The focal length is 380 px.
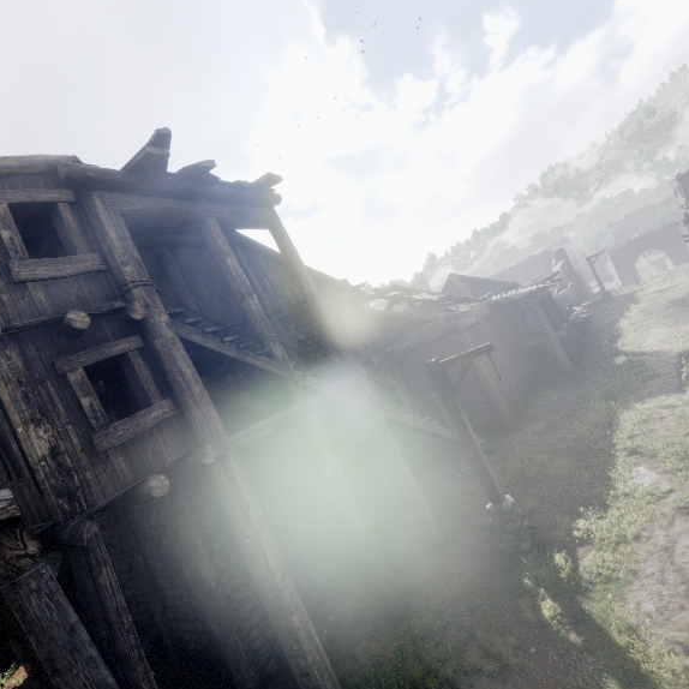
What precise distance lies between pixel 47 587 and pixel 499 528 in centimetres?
822

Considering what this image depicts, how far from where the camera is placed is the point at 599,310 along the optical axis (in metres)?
33.3

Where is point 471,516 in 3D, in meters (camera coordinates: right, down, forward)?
(3.69, 5.02, 11.08)

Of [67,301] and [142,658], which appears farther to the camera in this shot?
[67,301]

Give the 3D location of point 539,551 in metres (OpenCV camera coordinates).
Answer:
(4.03, 4.29, 7.85)

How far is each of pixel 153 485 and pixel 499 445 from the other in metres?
12.8

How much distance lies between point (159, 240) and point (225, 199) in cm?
221

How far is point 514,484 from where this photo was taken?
1179 centimetres

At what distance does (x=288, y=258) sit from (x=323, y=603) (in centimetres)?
891

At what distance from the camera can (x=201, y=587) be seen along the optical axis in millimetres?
7684

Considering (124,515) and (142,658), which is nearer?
(142,658)

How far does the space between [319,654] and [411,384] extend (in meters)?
13.3

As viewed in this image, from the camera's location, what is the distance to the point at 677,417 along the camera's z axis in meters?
11.3

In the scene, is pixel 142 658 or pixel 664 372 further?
pixel 664 372

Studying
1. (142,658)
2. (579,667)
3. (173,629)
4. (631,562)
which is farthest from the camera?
(173,629)

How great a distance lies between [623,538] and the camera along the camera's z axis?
763cm

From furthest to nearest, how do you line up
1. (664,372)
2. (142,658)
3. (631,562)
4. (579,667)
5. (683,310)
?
1. (683,310)
2. (664,372)
3. (631,562)
4. (579,667)
5. (142,658)

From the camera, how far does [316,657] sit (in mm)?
6312

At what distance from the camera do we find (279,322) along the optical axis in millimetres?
12147

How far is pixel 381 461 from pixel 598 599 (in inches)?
286

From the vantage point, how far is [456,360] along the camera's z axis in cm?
851

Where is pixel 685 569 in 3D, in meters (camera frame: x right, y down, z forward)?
(5.64, 3.72, 6.26)

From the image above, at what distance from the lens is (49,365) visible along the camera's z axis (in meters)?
5.62
